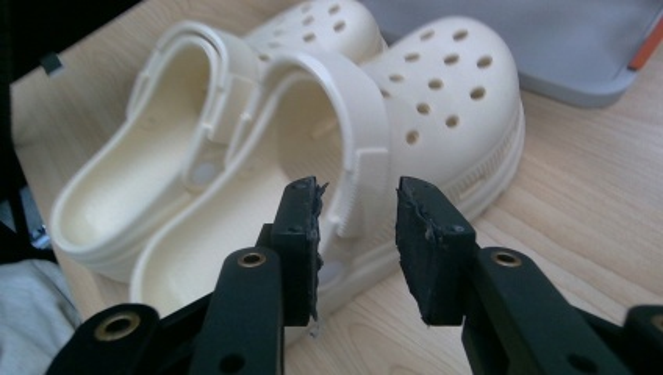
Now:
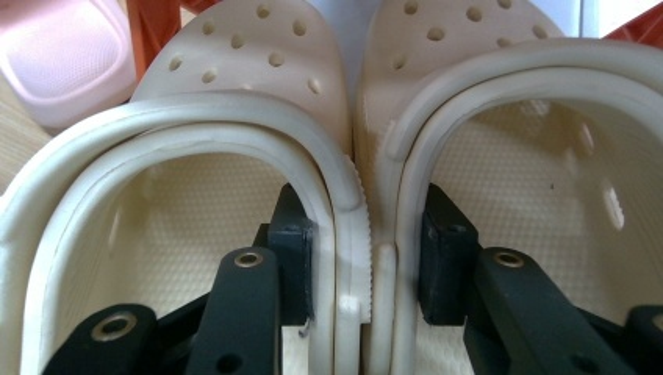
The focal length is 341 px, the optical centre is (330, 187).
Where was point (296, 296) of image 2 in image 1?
moved
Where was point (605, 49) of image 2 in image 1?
out of view
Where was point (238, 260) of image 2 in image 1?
on the gripper
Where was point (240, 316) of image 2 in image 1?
on the gripper
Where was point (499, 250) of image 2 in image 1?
on the gripper
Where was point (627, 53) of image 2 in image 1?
out of view
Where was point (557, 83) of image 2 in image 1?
out of view
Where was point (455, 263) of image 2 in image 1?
on the gripper
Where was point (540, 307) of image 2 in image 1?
on the gripper
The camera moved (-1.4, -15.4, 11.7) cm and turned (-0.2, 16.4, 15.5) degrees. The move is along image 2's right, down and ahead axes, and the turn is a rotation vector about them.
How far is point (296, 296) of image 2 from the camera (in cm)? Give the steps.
Match in image 1: it moved, so can't triangulate
Depth by eye ≈ 7.8 cm
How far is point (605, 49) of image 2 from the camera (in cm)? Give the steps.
Match in image 1: out of view, so can't triangulate
Depth by eye ≈ 7.1 cm
